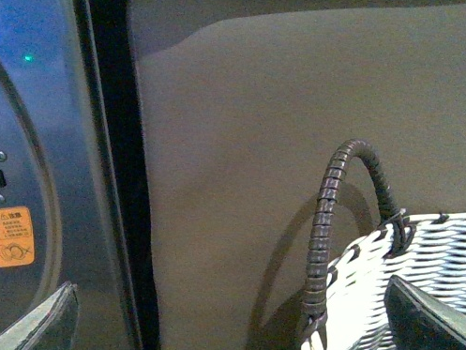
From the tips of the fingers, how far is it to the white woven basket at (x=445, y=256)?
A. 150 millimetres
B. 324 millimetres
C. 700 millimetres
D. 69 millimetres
B
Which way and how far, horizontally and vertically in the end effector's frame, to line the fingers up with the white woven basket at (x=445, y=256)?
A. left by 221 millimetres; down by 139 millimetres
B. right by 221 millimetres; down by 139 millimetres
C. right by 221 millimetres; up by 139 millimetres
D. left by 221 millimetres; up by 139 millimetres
B
